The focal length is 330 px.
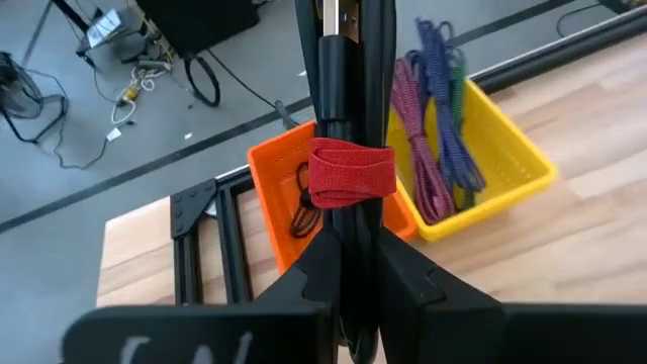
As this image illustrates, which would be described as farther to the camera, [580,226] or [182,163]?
[182,163]

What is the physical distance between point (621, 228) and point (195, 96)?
2032 millimetres

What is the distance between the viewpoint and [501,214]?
12.34 inches

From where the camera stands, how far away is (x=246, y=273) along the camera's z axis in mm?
339

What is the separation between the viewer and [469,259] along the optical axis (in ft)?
0.985

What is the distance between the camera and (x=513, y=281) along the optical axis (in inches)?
11.11

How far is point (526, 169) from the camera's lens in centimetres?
27.6

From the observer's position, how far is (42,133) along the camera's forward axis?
7.079ft

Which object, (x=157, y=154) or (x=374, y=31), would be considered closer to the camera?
(x=374, y=31)

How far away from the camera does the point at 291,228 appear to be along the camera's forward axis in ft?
1.056

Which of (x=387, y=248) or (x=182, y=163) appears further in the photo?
(x=182, y=163)

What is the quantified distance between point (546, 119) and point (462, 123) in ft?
0.393

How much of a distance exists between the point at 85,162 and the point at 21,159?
0.570 meters

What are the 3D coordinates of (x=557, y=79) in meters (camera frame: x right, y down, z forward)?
(0.271, -0.124, 0.379)

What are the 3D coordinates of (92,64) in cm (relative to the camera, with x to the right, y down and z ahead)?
(-176.0, -91.1, 243.8)

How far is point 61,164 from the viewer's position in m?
1.948

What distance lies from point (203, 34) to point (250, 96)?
2.129 feet

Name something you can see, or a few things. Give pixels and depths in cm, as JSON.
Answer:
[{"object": "orange bin", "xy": [278, 197], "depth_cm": 34.5}, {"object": "red strap", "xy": [350, 173], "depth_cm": 8.5}]
